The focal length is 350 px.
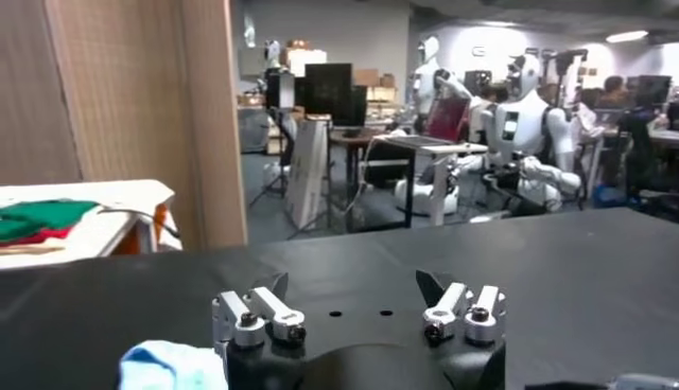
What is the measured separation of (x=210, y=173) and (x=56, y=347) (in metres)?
1.376

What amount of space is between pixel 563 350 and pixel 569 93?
2567 millimetres

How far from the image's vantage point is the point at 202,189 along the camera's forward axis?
6.004 feet

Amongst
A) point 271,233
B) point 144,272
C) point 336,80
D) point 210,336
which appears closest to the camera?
point 210,336

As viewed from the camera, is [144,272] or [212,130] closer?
[144,272]

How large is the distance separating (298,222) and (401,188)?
106.9 cm

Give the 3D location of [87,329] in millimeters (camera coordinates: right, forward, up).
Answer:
(-291, 398, -153)

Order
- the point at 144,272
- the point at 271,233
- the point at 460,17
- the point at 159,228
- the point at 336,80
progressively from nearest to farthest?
the point at 144,272
the point at 159,228
the point at 336,80
the point at 271,233
the point at 460,17

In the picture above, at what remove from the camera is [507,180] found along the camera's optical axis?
206.2cm

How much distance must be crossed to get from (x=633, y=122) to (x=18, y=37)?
3856 millimetres

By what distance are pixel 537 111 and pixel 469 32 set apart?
5076 millimetres

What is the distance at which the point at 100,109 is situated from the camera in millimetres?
1470

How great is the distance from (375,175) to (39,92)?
315.2cm

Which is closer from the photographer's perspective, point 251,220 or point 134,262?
point 134,262

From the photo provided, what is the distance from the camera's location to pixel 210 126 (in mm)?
1560

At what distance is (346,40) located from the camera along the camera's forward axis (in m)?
6.178

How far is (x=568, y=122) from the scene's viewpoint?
5.749 ft

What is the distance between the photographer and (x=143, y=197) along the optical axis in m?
0.933

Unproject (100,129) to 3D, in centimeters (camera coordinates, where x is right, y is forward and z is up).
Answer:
(-103.1, 148.8, 28.6)

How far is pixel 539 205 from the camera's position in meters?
2.101

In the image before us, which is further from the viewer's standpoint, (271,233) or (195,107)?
(271,233)

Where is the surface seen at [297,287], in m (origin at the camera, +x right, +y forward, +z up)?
(-0.059, 0.487, -0.127)

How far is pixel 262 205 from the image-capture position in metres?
3.381
